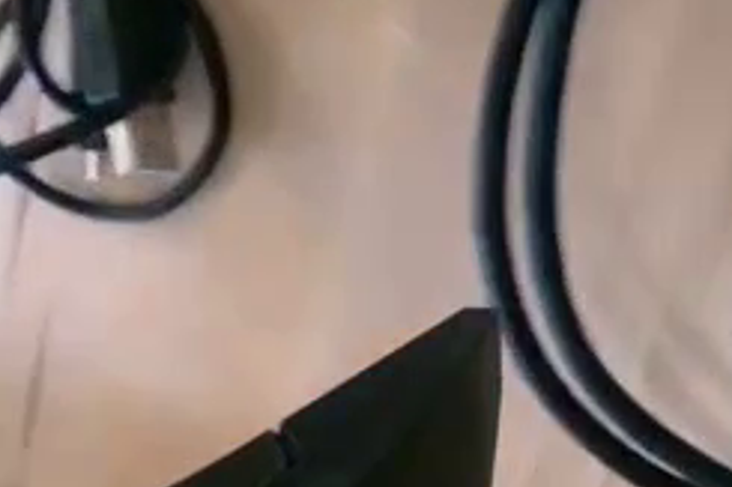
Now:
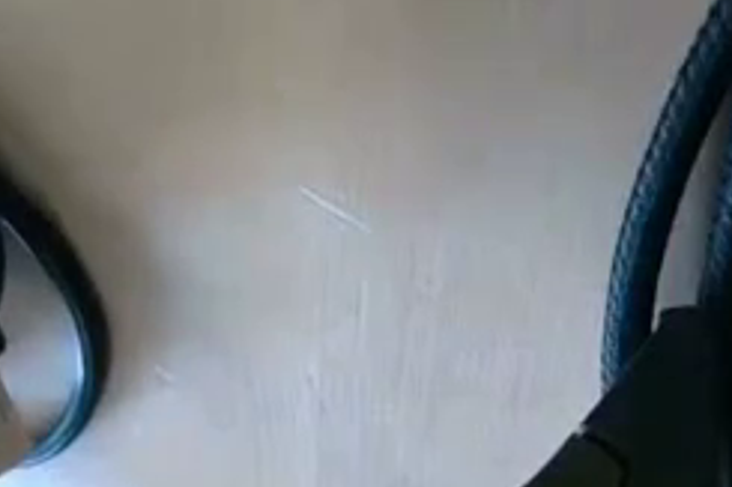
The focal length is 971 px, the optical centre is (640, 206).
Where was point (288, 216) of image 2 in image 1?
[377, 40]
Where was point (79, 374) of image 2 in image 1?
[205, 143]
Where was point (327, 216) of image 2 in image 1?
[402, 41]
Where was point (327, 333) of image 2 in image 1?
[384, 126]
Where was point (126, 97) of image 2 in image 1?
out of view
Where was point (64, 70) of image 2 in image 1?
out of view
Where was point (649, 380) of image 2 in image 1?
on the gripper
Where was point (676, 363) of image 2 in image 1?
on the gripper
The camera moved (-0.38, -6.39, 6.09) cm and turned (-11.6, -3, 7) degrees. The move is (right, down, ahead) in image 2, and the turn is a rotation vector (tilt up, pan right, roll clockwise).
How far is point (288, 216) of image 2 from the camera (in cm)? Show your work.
Same point in image 1: (377, 40)
Lens distortion: small
Without the rotation = (377, 40) rotated by (11.6, 3, -7) degrees = (387, -136)
Shift in y = -136 - 216 = -352 px
Pixels from centre = -136 - 206 = -342 px
Depth = (focal length * move down - pixels from centre * move ahead) / shift = (971 * (-6.39) - (-342) * 6.09) / (-352) = (-6204.69 - (-2082.78)) / (-352) = -4121.91 / (-352) = 11.7 cm
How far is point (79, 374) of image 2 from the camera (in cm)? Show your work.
Same point in image 1: (205, 143)
Lens distortion: small
Without the rotation = (205, 143) rotated by (11.6, 3, -7) degrees = (237, -4)
Shift in y = -4 - 374 = -378 px
Pixels from centre = -4 - 206 = -210 px
Depth = (focal length * move down - pixels from centre * move ahead) / shift = (971 * (-6.39) - (-210) * 6.09) / (-378) = (-6204.69 - (-1278.9)) / (-378) = -4925.79 / (-378) = 13.0 cm
